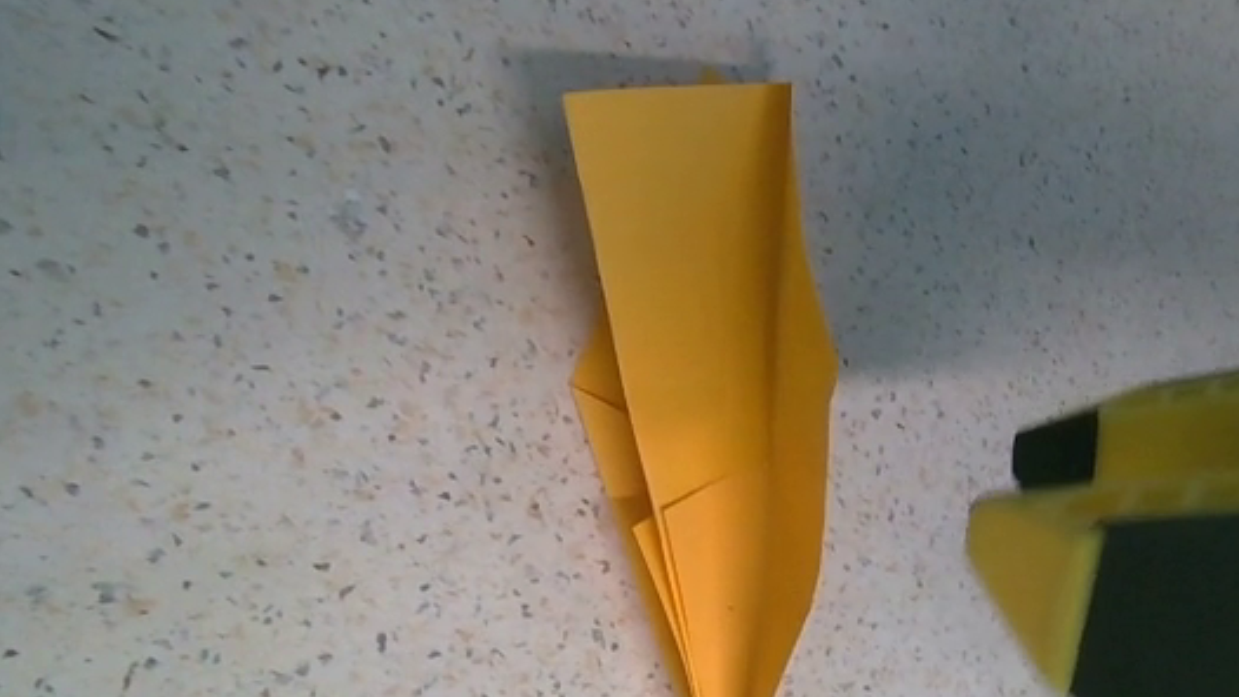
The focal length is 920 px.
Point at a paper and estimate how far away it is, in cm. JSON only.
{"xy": [707, 366], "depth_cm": 24.9}
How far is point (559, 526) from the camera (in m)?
0.23
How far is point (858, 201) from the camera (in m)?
0.30
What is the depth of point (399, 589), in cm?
20.8
